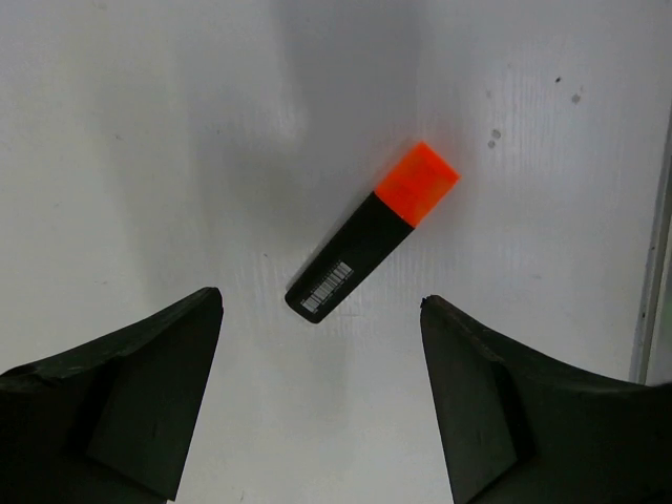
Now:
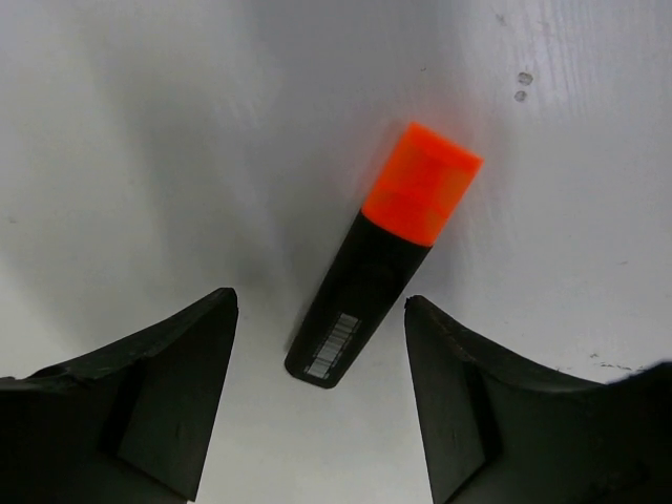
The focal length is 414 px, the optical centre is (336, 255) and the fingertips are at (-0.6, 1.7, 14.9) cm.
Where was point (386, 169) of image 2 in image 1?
[398, 168]
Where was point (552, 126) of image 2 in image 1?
[507, 169]
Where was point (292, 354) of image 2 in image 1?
[294, 289]
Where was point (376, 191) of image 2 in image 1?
[387, 181]
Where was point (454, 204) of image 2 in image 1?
[436, 202]
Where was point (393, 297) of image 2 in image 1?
[381, 259]
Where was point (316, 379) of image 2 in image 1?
[307, 312]
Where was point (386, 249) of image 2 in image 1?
[386, 221]
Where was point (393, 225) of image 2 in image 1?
[395, 206]
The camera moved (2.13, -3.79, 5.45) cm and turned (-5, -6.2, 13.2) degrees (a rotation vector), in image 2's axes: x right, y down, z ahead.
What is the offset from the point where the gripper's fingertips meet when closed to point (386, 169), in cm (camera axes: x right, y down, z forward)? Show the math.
Same point in image 1: (398, 168)
Lens distortion: small
With the camera's turn undone = (398, 168) rotated by (5, 6.2, -13.2) degrees = (419, 110)
Parallax in y = 110 − 169 = -59 px
Pixels from centre = 110 − 255 = -145 px
Depth = (focal length × move down − pixels from centre × move ahead) / parallax = (414 × (-3.79) − (-145) × 5.45) / (-59) = (-1569.06 − (-790.25)) / (-59) = -778.81 / (-59) = 13.2 cm
Right of the camera = (x − centre x) × depth / focal length = (386 − 336) × 13.2 / 414 = 1.6 cm
Down from the camera = (y − centre y) × depth / focal length = (169 − 255) × 13.2 / 414 = -2.7 cm
Offset = (right, down, depth) − fingertips = (1.6, -2.7, 13.2) − (-0.6, 1.7, 14.9) = (2.2, -4.4, -1.7) cm
Would closing now pinch that exact spot? no
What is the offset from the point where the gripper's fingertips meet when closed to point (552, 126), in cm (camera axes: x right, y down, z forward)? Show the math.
Same point in image 1: (507, 169)
Lens distortion: small
With the camera's turn undone = (507, 169) rotated by (5, 6.2, -13.2) degrees = (536, 80)
Parallax in y = 80 − 126 = -46 px
Pixels from centre = 80 − 255 = -175 px
Depth = (focal length × move down − pixels from centre × move ahead) / parallax = (414 × (-3.79) − (-175) × 5.45) / (-46) = (-1569.06 − (-953.75)) / (-46) = -615.31 / (-46) = 13.4 cm
Right of the camera = (x − centre x) × depth / focal length = (552 − 336) × 13.4 / 414 = 7.0 cm
Down from the camera = (y − centre y) × depth / focal length = (126 − 255) × 13.4 / 414 = -4.2 cm
Offset = (right, down, depth) − fingertips = (7.0, -4.2, 13.4) − (-0.6, 1.7, 14.9) = (7.6, -5.9, -1.5) cm
Would closing now pinch that exact spot? no
